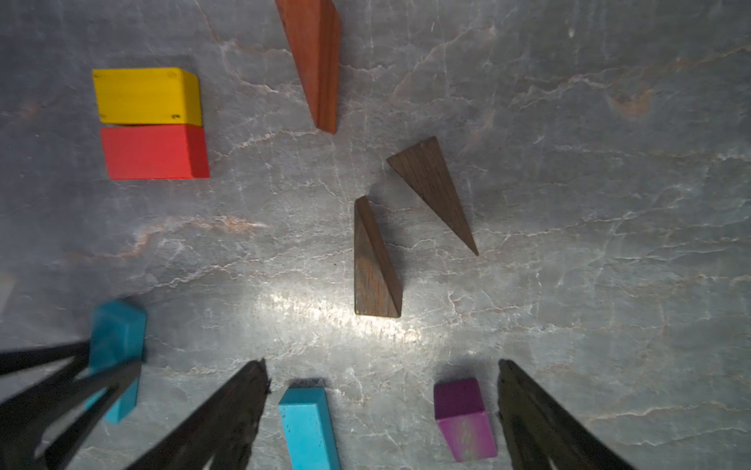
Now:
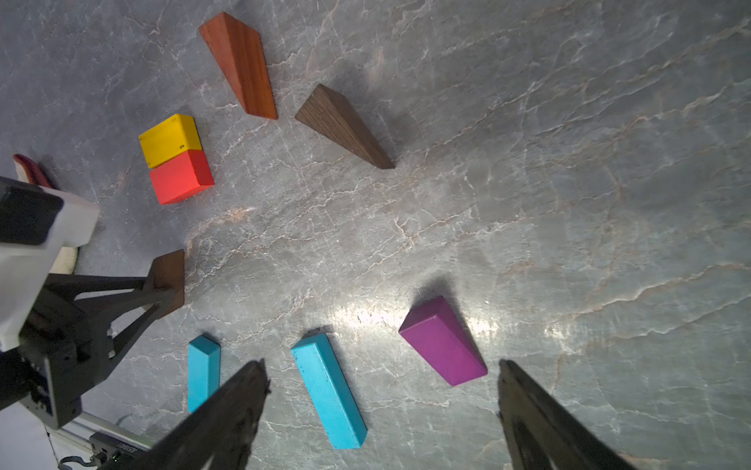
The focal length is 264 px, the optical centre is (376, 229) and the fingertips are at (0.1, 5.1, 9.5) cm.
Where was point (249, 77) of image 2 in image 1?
[326, 78]
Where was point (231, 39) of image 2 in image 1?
[321, 23]
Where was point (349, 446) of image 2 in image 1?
out of view
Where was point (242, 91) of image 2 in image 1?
[318, 96]
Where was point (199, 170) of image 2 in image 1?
[195, 156]
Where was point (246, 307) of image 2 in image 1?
[216, 337]
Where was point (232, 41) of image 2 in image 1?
[322, 26]
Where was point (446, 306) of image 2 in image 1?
[477, 389]
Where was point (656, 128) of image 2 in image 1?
[708, 287]
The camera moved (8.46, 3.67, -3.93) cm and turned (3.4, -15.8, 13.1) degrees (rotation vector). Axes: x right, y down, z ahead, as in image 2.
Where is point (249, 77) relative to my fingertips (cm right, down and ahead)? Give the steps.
Match in image 1: (326, 78)
Lens distortion: small
Corrected for the turn = (326, 78) rotated by (-3.4, 15.8, -13.1) degrees = (370, 108)
Shift in x = 370 - 249 = 121 px
Pixels from centre = 370 - 376 = -6 px
Depth = (focal length · move right - pixels from centre · move ahead) / shift = (264 · 8.46 - (-6) · (-3.93)) / 121 = (2233.44 - 23.58) / 121 = 2209.86 / 121 = 18.3 cm
Right of the camera ≈ -8.8 cm
Down from the camera ≈ -9.8 cm
Offset = (right, down, depth) - fingertips = (-8.8, -9.8, 18.3) - (0.1, 5.1, 9.5) = (-8.9, -14.9, 8.8) cm
Is that point where the fingertips would close? no
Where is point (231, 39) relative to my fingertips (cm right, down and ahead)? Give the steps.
Match in image 1: (321, 23)
Lens distortion: small
Corrected for the turn = (321, 23) rotated by (-3.4, 15.8, -13.1) degrees = (355, 63)
Shift in x = 355 - 231 = 124 px
Pixels from centre = 355 - 376 = -21 px
Depth = (focal length · move right - pixels from centre · move ahead) / shift = (264 · 8.46 - (-21) · (-3.93)) / 124 = (2233.44 - 82.53) / 124 = 2150.91 / 124 = 17.3 cm
Right of the camera ≈ -9.5 cm
Down from the camera ≈ -11.6 cm
Offset = (right, down, depth) - fingertips = (-9.5, -11.6, 17.3) - (0.1, 5.1, 9.5) = (-9.6, -16.7, 7.8) cm
Is that point where the fingertips would close? no
